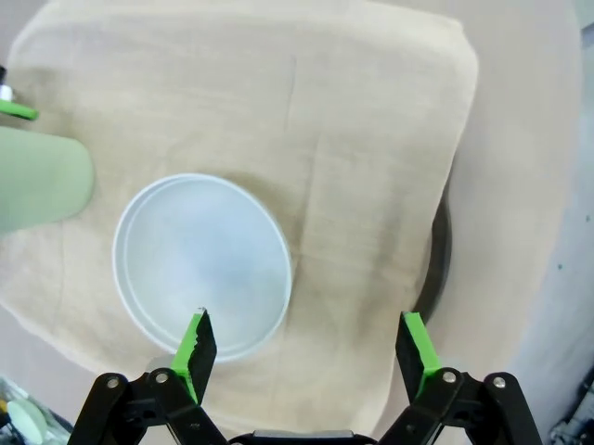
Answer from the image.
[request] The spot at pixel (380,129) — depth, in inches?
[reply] 8.0 in
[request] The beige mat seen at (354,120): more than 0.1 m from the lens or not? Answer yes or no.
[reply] Yes
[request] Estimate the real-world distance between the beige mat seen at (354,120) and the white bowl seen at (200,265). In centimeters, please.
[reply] 14.3 cm
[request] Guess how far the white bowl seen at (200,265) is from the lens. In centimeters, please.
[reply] 22.9 cm
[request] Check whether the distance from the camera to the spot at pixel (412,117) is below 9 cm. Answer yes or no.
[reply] No
